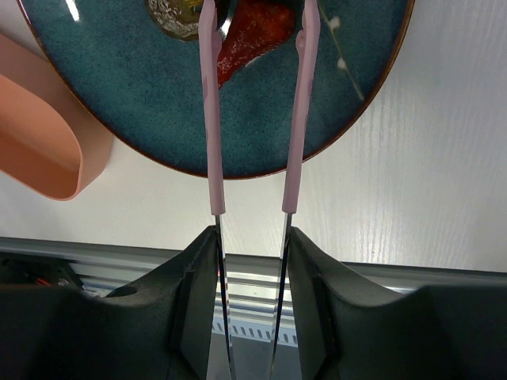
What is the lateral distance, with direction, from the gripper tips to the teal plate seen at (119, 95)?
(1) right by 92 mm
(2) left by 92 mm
2
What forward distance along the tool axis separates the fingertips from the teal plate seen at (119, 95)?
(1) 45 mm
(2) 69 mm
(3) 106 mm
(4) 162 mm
3
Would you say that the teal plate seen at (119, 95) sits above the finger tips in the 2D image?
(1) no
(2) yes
2
